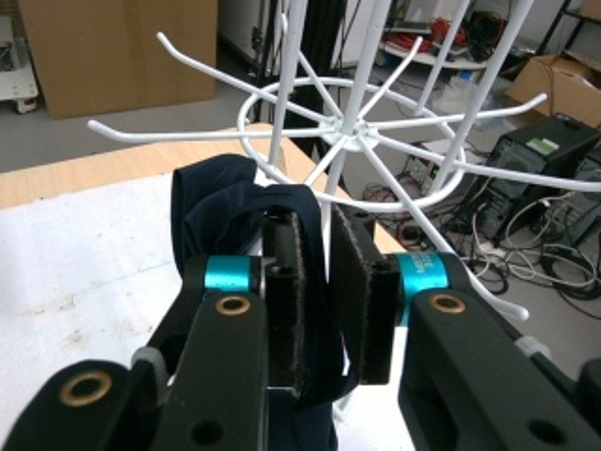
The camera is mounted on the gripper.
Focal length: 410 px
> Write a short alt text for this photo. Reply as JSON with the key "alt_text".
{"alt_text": "A robot gripper holding dark fabric in front of a white rack with radiating arms"}
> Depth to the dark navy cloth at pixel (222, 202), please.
0.13 m
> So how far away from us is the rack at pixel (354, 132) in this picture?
0.18 m
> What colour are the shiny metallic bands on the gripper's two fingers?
Teal blue
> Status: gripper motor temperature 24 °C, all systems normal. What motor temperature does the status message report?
The gripper motor temperature is 24 °C.
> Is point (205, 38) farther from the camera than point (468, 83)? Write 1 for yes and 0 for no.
0
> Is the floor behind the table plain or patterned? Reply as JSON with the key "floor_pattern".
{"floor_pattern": "plain"}
